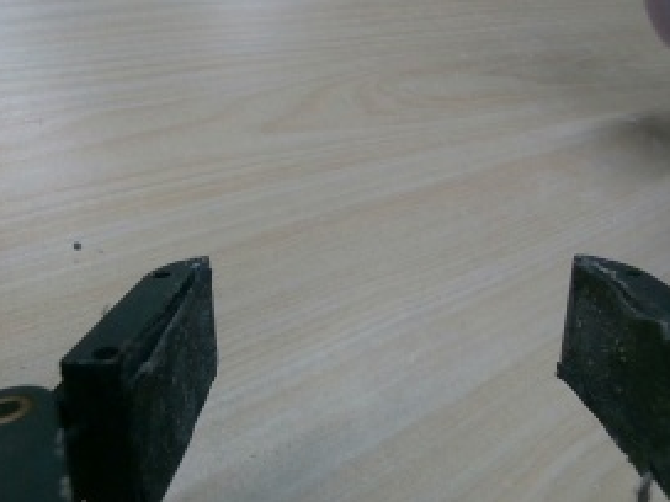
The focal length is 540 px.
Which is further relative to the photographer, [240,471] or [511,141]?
[511,141]

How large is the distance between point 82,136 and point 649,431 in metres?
0.20

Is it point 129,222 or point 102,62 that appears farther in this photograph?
point 102,62

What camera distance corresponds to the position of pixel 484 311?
186mm

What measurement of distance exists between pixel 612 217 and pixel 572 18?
264 millimetres

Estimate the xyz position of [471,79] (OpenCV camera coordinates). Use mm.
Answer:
(79, -99, 307)

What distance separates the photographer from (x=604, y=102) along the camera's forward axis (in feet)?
1.08

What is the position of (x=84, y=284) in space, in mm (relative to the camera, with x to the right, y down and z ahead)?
(-73, 10, 158)

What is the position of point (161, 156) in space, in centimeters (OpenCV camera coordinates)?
(-6.5, -3.6, 20.4)

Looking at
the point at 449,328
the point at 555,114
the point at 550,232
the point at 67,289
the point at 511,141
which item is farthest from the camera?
the point at 555,114

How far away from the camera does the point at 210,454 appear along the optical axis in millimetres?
133

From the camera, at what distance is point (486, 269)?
0.20 m

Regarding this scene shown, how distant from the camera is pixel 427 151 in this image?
0.25 meters

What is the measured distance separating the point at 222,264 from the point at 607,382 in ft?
0.40

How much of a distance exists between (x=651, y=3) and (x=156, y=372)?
0.29 meters

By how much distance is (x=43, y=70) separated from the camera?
0.22 meters

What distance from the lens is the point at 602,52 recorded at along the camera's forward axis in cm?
38.8

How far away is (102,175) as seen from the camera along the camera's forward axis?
7.46 inches

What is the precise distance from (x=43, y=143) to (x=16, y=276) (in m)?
0.06

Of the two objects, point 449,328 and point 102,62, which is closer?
point 449,328

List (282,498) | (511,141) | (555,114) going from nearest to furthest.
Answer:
(282,498) → (511,141) → (555,114)

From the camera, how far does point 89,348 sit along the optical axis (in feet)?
0.22

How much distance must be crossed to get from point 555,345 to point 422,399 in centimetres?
5.8
